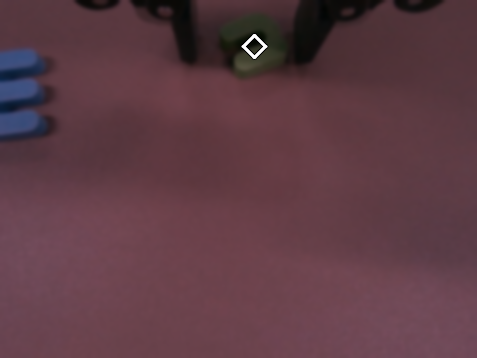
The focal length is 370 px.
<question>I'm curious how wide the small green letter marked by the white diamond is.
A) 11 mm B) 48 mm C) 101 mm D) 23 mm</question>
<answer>D</answer>
